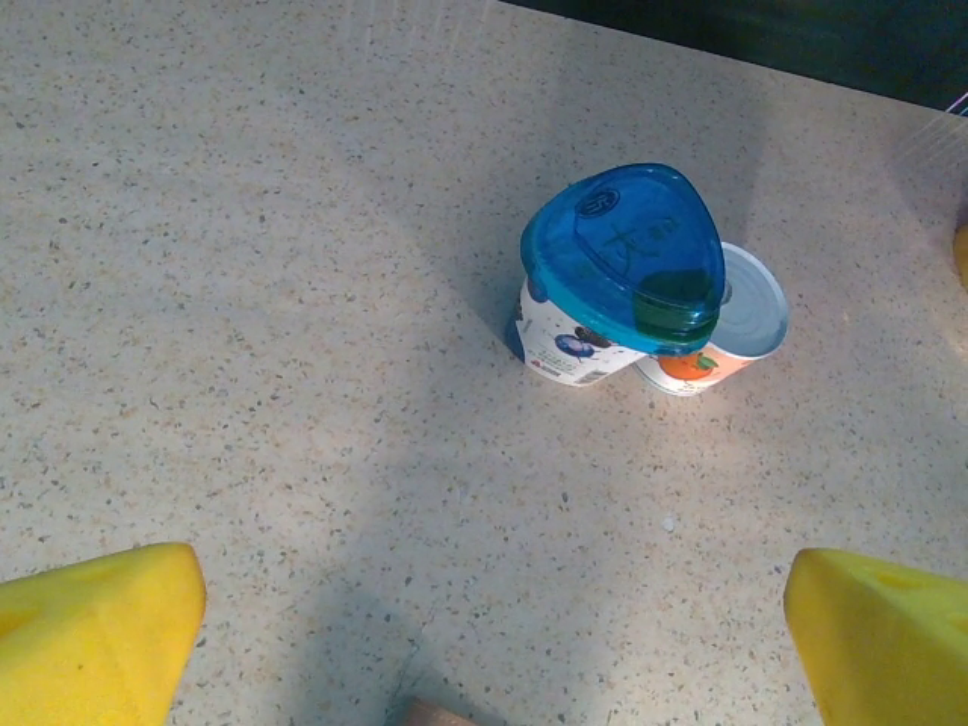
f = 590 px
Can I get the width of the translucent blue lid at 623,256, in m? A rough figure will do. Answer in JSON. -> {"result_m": 0.09}
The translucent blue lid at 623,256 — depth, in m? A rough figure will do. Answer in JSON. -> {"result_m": 0.26}
